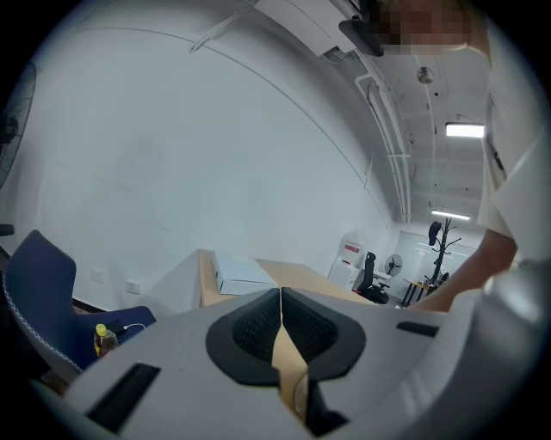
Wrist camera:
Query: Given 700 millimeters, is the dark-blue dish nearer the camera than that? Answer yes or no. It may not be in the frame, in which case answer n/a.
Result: n/a
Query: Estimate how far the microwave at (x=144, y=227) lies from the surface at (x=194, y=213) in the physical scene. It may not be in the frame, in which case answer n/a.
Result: n/a
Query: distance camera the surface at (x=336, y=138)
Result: 1300 millimeters
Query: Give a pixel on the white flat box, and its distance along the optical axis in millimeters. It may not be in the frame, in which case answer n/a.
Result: (x=241, y=273), 494 millimeters
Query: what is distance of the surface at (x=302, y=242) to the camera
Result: 1237 millimeters
